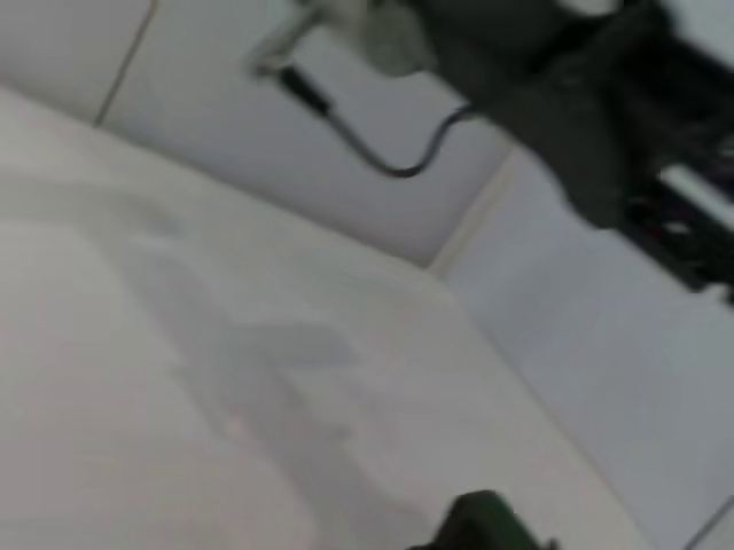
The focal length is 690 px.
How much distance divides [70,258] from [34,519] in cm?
17.5

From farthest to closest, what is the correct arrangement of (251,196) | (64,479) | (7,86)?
(251,196)
(7,86)
(64,479)

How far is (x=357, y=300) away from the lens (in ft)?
1.845

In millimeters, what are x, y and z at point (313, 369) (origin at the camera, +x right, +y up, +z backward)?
(-37, -57, -426)

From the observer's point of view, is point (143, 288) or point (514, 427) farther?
point (514, 427)

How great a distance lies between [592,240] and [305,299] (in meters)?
0.261

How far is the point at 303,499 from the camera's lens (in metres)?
0.322

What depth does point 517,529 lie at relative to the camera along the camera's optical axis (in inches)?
9.26

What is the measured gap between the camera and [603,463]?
20.89 inches

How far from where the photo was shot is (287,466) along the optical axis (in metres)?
0.334

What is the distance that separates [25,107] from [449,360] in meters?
0.372

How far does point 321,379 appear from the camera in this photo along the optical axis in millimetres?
421

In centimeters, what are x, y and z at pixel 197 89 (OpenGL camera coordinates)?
(-14.3, 15.1, -56.4)

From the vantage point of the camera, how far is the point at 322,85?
0.598 meters

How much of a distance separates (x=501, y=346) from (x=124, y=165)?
0.361 meters

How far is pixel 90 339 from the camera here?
1.077 ft

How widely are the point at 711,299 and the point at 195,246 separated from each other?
367 millimetres

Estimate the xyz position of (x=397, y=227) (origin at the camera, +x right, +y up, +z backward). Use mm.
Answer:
(24, 52, -730)

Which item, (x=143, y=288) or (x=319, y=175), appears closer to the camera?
(x=143, y=288)

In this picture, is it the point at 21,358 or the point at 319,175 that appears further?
the point at 319,175

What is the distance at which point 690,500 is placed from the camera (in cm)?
47.3

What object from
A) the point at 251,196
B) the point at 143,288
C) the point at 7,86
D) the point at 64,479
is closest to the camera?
the point at 64,479

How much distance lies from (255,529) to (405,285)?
0.401 metres
